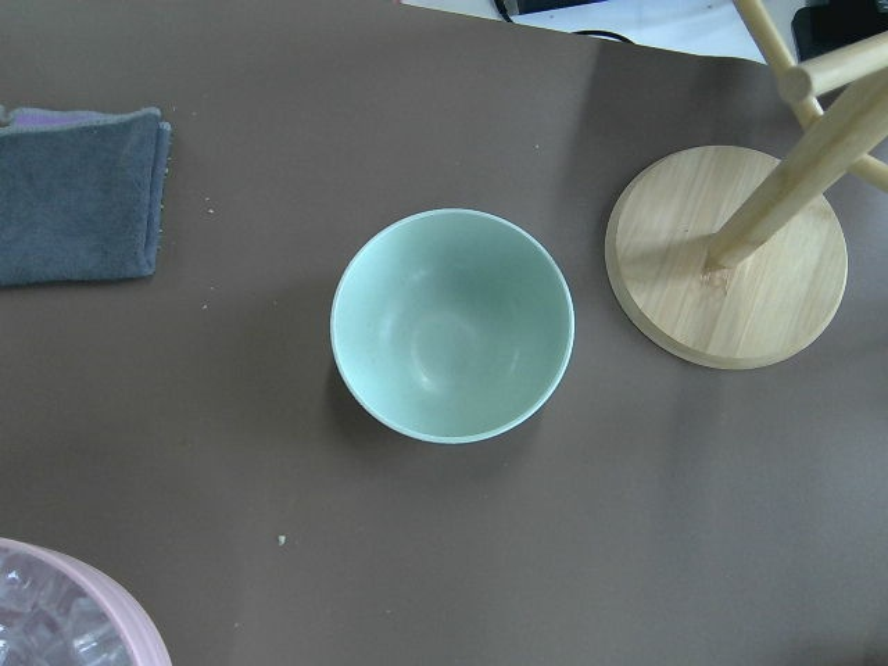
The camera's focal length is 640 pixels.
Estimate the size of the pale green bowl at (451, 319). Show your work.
Physical size: about 13.3 cm
Edges: (330, 326), (573, 326)
Size in pixels = 573 - 330 = 243 px
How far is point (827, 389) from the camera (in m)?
0.392
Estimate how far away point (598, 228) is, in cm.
42.5
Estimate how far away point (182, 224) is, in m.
0.437
